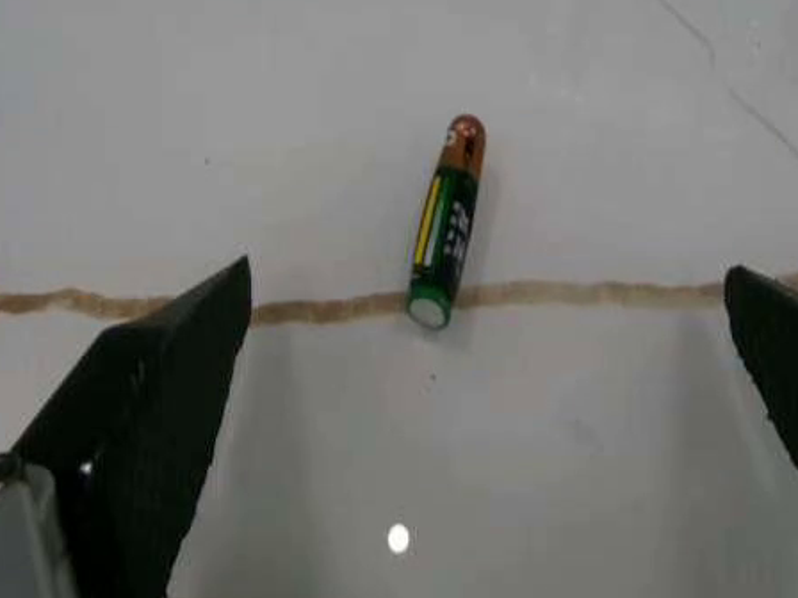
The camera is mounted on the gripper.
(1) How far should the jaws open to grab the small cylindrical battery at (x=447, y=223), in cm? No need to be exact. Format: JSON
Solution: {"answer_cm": 1}
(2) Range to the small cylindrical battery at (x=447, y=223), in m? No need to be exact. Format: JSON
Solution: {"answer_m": 0.13}
